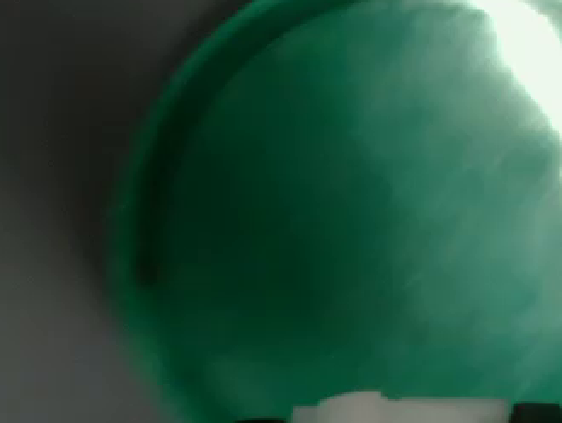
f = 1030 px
Prompt: what's the real distance point x=96, y=319 to the green lid at x=433, y=191
[mm] Reply in plain English.
Response: The 3D distance between point x=96, y=319 and the green lid at x=433, y=191 comes to 53 mm.

Prompt: how far away is point x=96, y=319 from the camera in this shot
[mm] Reply in plain English.
Response: Measured from the camera, point x=96, y=319 is 156 mm away.

Prompt: How far is the green lid at x=433, y=191 from where the picture was taken? [mm] Reply in plain English.
Response: The distance between the lens and the green lid at x=433, y=191 is 144 mm.

Prompt: What's the camera depth reading for point x=457, y=115? [mm] Reply in plain English.
Response: The range from the camera to point x=457, y=115 is 139 mm.

